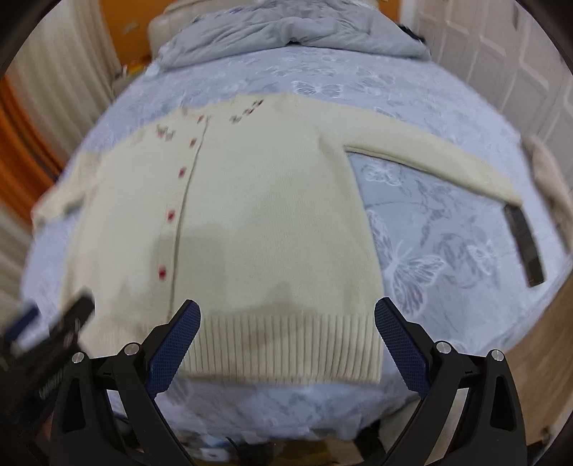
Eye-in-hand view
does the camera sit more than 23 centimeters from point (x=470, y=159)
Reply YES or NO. YES
